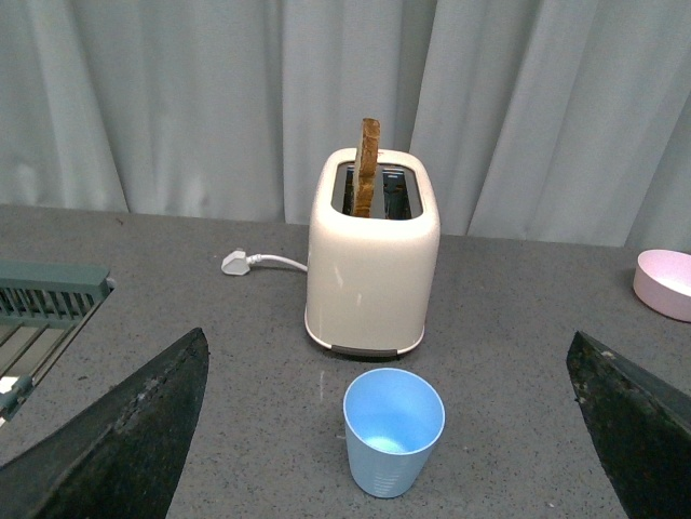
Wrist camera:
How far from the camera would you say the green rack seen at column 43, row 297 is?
585 mm.
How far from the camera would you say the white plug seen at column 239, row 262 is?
585 mm.
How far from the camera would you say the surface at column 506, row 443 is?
399 mm.
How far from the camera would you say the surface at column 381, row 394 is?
368 mm.
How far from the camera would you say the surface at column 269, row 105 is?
628 mm.
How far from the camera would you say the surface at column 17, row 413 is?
399 mm.
